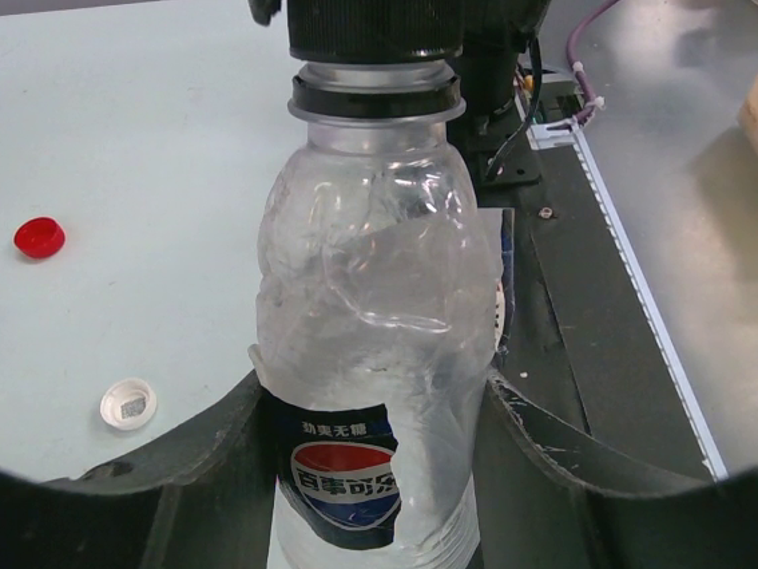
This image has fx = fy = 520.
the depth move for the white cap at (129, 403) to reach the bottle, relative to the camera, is closer
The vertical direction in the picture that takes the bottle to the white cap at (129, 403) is down.
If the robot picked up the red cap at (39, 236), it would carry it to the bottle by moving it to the right in the frame.
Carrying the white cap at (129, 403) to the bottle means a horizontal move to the right in the frame.
